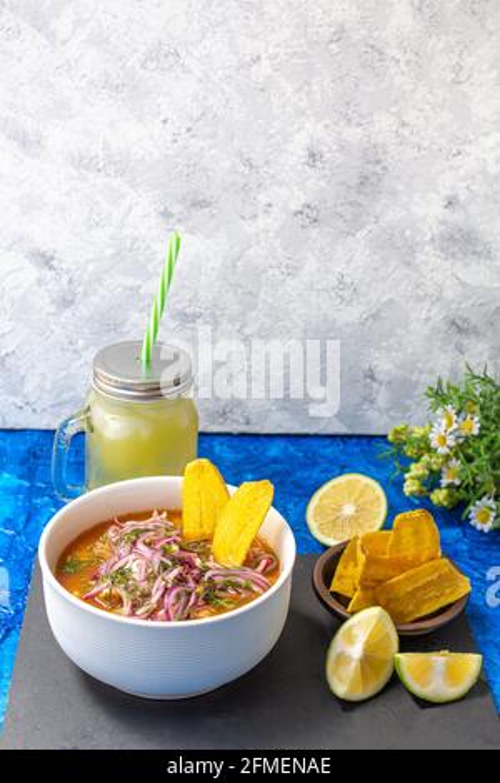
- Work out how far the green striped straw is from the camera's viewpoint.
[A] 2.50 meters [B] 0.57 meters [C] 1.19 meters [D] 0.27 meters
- [C]
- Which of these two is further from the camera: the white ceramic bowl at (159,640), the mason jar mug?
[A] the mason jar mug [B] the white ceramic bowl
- [A]
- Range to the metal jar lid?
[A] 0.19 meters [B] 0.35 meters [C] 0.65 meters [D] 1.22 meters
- [D]
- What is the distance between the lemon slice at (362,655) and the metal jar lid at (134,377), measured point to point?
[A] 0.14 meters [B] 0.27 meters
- [B]
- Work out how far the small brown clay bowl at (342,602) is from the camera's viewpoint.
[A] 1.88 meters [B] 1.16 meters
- [B]
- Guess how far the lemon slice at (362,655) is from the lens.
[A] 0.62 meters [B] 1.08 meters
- [B]
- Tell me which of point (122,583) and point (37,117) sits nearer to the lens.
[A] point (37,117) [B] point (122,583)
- [B]
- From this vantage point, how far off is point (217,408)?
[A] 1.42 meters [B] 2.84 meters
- [A]
